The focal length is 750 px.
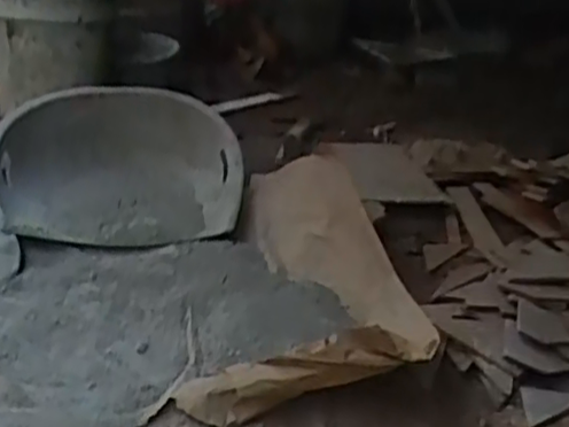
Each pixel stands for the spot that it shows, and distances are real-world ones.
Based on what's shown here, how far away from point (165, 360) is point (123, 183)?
48.3 centimetres

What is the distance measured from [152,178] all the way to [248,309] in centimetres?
39.3

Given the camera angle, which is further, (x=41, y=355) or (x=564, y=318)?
(x=564, y=318)

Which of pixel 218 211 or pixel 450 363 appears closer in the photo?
pixel 450 363

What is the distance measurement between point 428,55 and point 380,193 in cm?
146.0

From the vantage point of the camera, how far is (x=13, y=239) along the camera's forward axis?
1154mm

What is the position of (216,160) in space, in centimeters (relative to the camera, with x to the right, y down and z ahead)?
(-12.9, -10.1, 141.7)

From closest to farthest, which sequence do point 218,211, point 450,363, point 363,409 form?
1. point 363,409
2. point 450,363
3. point 218,211

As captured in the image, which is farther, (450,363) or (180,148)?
(180,148)

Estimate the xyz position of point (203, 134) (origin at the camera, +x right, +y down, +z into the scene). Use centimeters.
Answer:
(-15.1, -14.7, 140.2)

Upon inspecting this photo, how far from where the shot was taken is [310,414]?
863 mm

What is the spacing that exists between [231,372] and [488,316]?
38.5 cm

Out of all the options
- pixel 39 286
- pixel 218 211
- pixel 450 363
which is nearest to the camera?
pixel 450 363

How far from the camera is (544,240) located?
124.3 centimetres

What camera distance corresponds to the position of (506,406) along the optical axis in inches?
35.93

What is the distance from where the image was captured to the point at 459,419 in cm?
89.6

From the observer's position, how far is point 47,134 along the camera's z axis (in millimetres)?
1377

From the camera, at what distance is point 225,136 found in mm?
1373

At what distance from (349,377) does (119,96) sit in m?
0.845

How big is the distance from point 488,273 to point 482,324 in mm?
161

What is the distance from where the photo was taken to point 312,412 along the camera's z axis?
2.841 ft

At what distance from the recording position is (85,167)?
4.470ft

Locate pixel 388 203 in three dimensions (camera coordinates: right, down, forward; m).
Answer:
(0.188, -0.018, 1.369)
